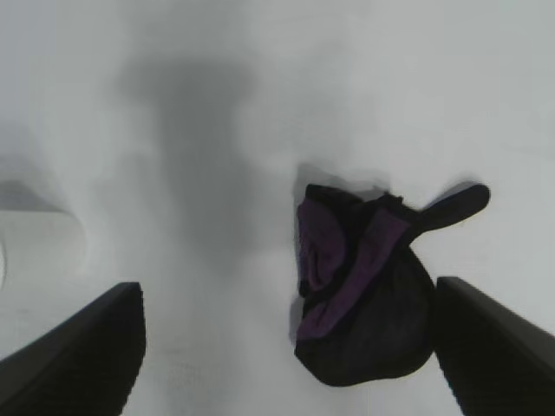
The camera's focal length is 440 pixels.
Please report the distance between the lens and the point at <430, 362>. The depth is 10.8 inches.
If you stretched a string from the point at <16, 225> straight to the point at <517, 239>, how long would it be? Best guess: 11.7 inches.
What's the range from the camera to the point at <82, 300>? 13.7 inches or so.
Which has the larger distance to the camera, the point at <374, 305> or the point at <335, 38>? The farther one is the point at <335, 38>.
Looking at this photo, what's the depth of the point at <517, 239>? It's about 10.2 inches away.
the depth at the point at <16, 225>? That's 10.7 inches.
distance camera the point at <166, 28> It's about 12.8 inches away.
